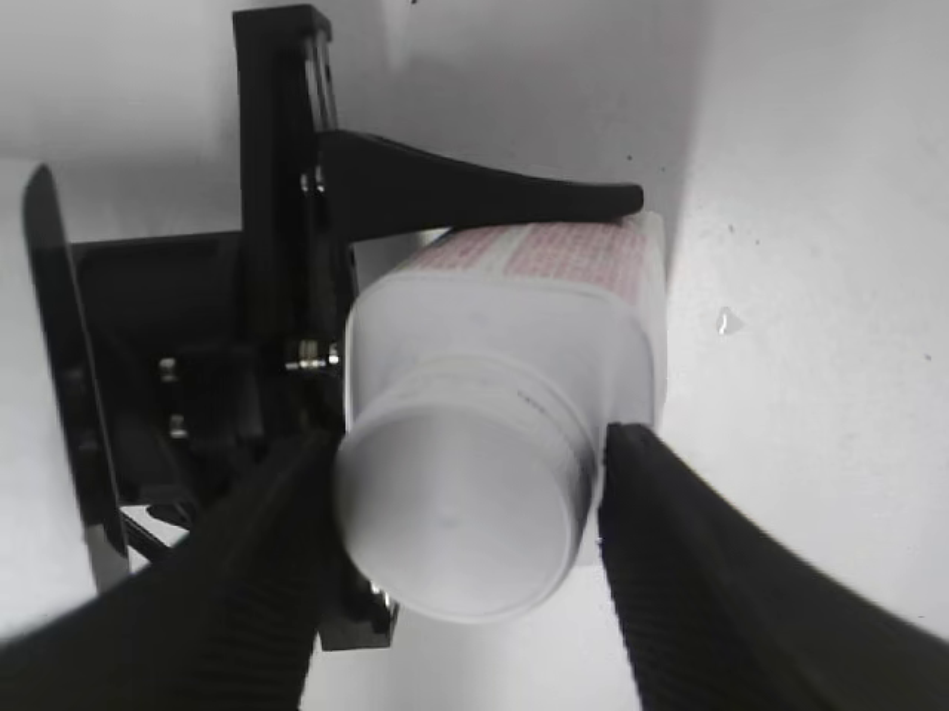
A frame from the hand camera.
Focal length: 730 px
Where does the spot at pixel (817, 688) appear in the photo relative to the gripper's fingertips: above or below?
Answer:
below
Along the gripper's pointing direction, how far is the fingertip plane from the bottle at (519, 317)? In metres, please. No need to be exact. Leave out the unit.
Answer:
0.01
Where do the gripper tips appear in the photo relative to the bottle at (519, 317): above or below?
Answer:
below
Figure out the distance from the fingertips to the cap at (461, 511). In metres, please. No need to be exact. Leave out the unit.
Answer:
0.02
